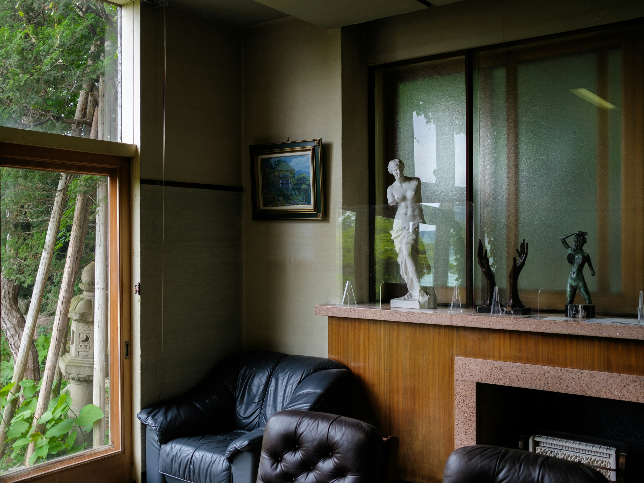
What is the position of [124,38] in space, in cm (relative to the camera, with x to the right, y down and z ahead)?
(-132, -135, 392)

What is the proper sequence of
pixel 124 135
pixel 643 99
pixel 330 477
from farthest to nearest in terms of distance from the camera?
pixel 124 135, pixel 643 99, pixel 330 477

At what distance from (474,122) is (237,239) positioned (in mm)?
1997

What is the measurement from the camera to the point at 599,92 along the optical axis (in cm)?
347

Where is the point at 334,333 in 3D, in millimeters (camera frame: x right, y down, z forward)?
(84, 633, 3995)

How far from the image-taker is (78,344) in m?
3.68

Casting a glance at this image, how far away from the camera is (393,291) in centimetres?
383

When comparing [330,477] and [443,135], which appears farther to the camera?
[443,135]

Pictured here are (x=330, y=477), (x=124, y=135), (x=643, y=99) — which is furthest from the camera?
(x=124, y=135)

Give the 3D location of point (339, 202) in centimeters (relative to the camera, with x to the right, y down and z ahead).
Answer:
(12, -28, 413)

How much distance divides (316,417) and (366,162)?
2293mm

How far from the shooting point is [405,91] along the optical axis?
167 inches

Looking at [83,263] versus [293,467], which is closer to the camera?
[293,467]

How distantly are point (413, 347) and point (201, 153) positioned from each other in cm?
207

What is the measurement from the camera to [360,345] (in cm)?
386

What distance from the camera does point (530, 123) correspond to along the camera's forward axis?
369cm

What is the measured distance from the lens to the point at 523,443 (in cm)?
340

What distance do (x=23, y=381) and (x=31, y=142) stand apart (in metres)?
1.38

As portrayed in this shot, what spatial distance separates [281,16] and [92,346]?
8.90ft

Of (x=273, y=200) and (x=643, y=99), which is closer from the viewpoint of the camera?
(x=643, y=99)

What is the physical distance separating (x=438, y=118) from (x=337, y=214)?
0.98 meters

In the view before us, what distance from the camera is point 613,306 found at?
339 centimetres

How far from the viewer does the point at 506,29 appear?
12.2 ft
